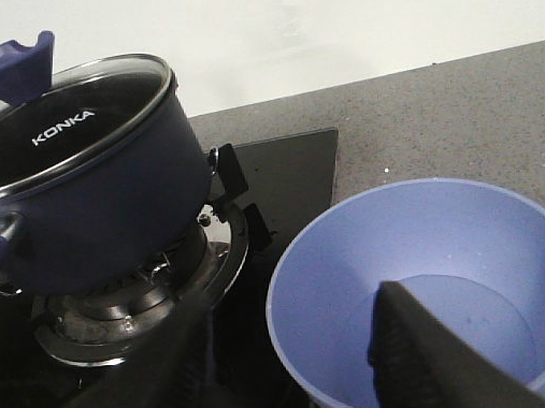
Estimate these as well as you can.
Query: Looking at this photo, what's the depth of the spot at pixel column 539, row 6? Tell me briefly.
Result: 0.538 meters from the camera.
Query: Work out how far the spot at pixel column 535, row 348 is from the camera's viewpoint. Tell me briefly.
Result: Approximately 0.266 meters.
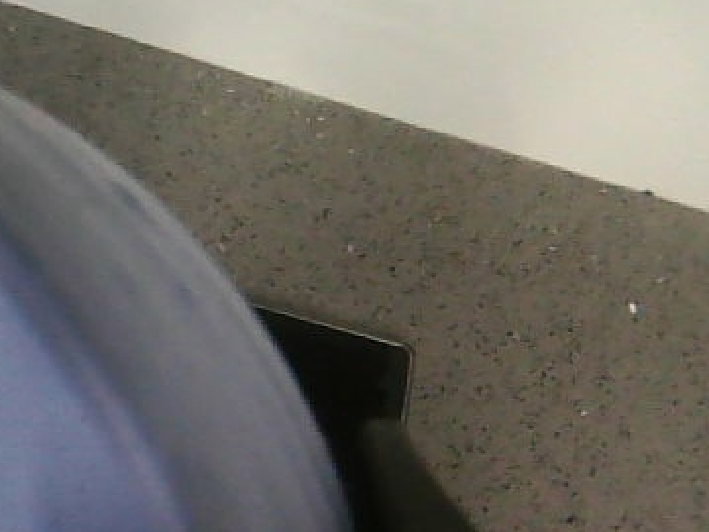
Query: Looking at this photo, what's the depth of the spot at pixel column 301, row 307? Tell me briefly.
Result: 0.374 meters from the camera.
Query: Work out how far the spot at pixel column 564, row 93 is from the camera's viewpoint. Tell me briefly.
Result: Approximately 0.414 meters.
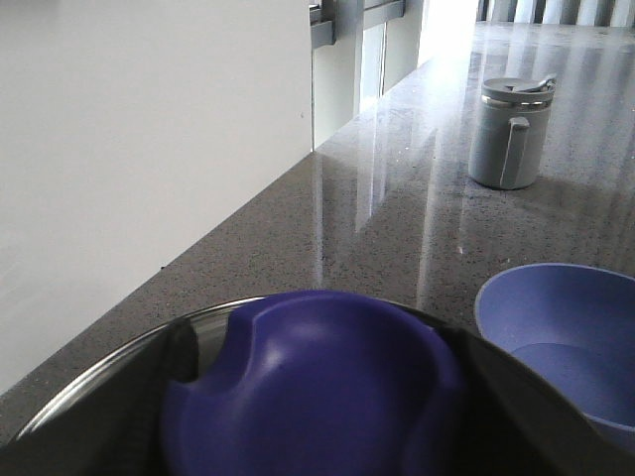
Query: Looking at this photo, what's the depth of the spot at pixel column 111, row 231? Tell me briefly.
Result: 0.398 meters from the camera.
Query: Work out how far the spot at pixel column 239, row 205 is from the camera's viewpoint. Tell me briefly.
Result: Approximately 0.576 meters.
